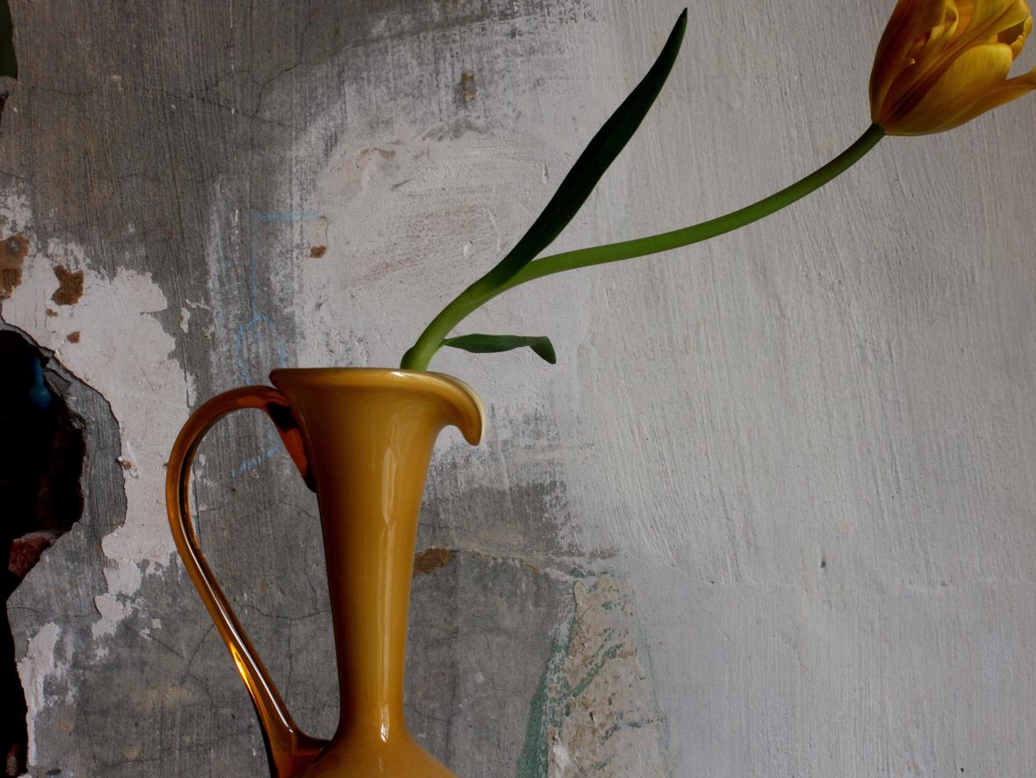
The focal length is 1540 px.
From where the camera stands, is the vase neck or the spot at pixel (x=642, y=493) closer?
The vase neck.

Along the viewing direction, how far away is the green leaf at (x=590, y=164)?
64.0 centimetres.

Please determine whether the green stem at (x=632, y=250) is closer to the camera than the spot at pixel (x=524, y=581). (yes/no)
Yes.

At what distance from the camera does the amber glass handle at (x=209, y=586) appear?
65.4 centimetres.

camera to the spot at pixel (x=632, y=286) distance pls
96.1 centimetres.

